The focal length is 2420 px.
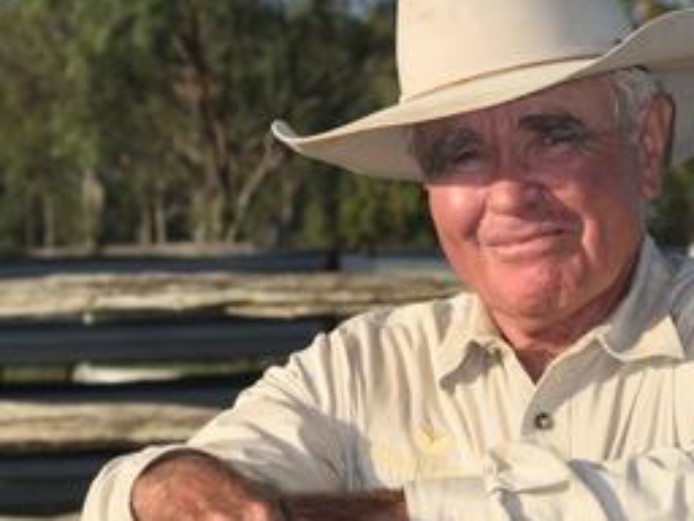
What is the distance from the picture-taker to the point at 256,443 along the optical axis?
2.80 m

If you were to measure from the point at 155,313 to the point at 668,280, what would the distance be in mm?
7974

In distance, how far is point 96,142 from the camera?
4849cm

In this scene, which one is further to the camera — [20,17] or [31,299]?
[20,17]

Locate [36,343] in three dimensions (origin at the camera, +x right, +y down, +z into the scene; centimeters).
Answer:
(-145, 39, 1154)

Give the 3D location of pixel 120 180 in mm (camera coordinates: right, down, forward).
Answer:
(-6548, -2321, 71090)

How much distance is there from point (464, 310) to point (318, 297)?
7326mm

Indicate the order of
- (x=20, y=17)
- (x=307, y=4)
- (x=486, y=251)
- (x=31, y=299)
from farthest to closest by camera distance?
(x=20, y=17), (x=307, y=4), (x=31, y=299), (x=486, y=251)

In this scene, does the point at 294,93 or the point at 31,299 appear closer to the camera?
the point at 31,299

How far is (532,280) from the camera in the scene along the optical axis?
2851 mm

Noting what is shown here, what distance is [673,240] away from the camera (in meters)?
30.9

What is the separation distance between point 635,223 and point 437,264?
611 inches

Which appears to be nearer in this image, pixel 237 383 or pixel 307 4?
pixel 237 383

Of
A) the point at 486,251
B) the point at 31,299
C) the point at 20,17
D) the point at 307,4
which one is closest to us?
the point at 486,251

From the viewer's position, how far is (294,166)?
52.2m

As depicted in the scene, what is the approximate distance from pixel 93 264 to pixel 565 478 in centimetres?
1583

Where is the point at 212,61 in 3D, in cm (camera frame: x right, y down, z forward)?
(-264, -393, 4816)

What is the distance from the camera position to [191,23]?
47278 millimetres

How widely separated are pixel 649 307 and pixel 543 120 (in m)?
0.26

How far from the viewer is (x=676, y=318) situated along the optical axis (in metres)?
2.81

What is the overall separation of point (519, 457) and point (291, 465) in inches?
26.6

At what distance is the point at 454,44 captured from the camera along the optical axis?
9.59 ft

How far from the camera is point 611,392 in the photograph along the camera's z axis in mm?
2782
